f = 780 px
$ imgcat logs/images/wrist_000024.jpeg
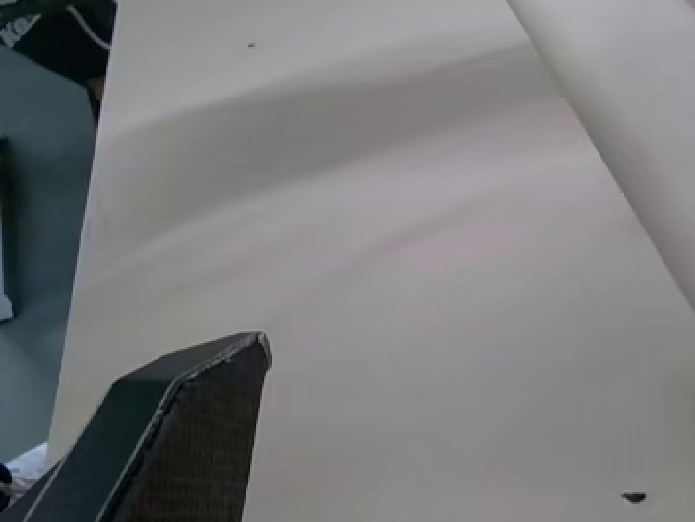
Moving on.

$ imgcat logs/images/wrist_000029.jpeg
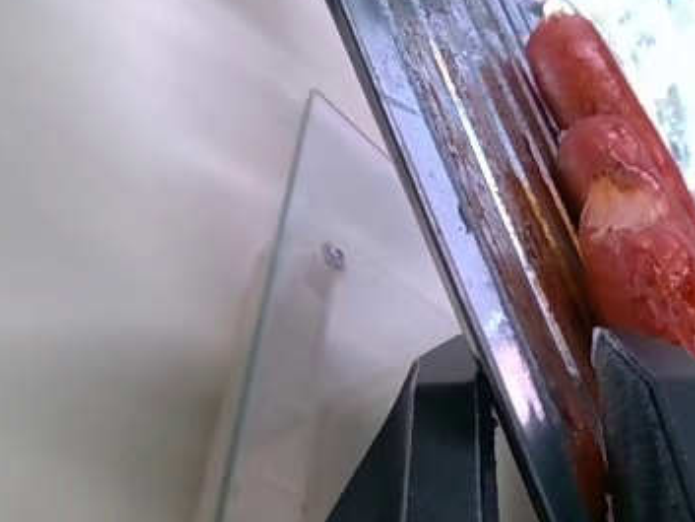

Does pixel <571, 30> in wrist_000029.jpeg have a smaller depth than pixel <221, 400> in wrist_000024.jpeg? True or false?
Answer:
false
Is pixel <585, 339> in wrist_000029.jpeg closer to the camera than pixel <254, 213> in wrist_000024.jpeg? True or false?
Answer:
true
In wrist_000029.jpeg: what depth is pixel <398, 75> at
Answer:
10.5cm
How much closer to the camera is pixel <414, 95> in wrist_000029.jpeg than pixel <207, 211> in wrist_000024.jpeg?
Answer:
22.9cm
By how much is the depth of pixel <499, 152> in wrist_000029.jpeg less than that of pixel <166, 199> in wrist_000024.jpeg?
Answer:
22.6cm
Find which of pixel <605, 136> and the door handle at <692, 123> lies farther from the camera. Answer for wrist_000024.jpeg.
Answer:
pixel <605, 136>
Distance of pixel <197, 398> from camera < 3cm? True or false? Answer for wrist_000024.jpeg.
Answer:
false
